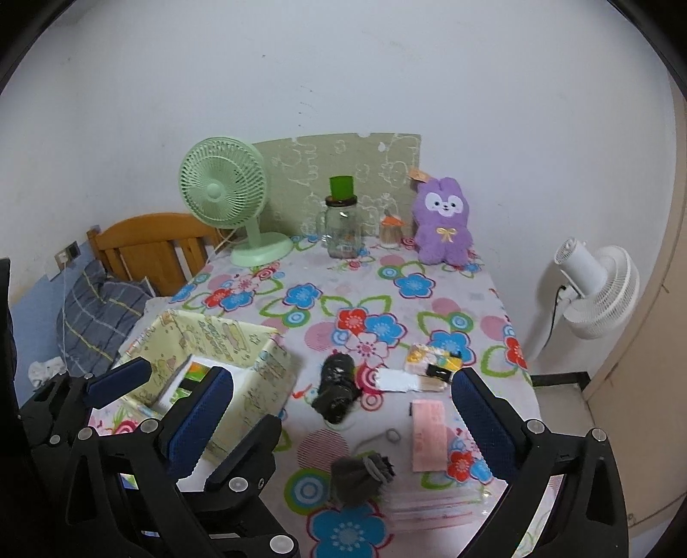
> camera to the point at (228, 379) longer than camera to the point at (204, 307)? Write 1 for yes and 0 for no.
0
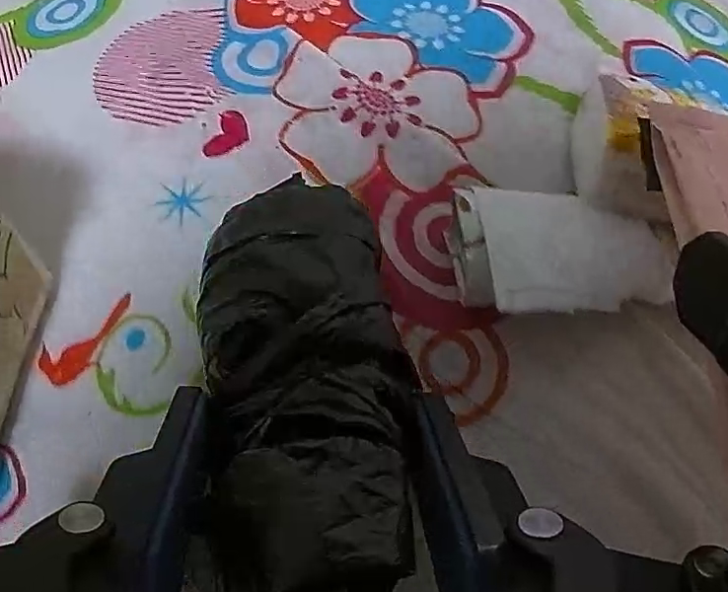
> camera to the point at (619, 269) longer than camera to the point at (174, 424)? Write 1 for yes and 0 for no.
1
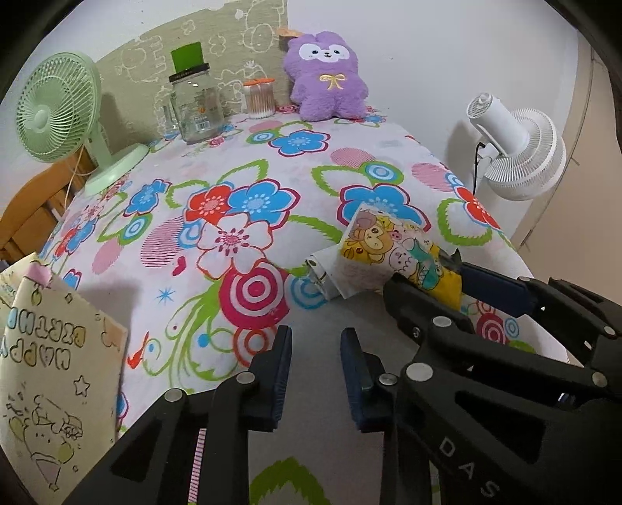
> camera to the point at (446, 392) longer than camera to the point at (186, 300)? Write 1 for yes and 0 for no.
0
